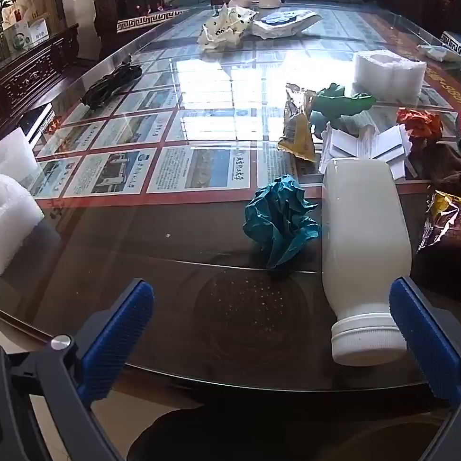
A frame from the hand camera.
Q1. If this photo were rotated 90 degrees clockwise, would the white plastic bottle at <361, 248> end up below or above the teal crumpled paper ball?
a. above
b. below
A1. b

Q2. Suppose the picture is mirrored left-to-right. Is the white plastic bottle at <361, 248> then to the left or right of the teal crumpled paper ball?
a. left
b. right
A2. a

